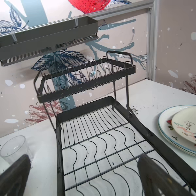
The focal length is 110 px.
Prompt: Which lies at the greater depth: the spot at pixel (140, 50) or the spot at pixel (84, 112)?
Response: spot at pixel (140, 50)

Prompt: How much farther into the scene does the spot at pixel (33, 91) lie than the spot at pixel (22, 148), in centimetres? Just the number.
Response: 22

Prompt: From the viewpoint of this shot, is the spot at pixel (22, 46) under 10 centimetres away? Yes or no?
Response: no

Prompt: please estimate depth for the spot at pixel (130, 28)
Use centimetres. Just the number.
Response: 68

Prompt: Find the distance between the spot at pixel (84, 112) and the spot at pixel (58, 176). Use centimetres. Just the number.
Response: 29

Prompt: Estimate how far from the lens the spot at pixel (58, 176) is. Use centimetres. Just the number.
Response: 27

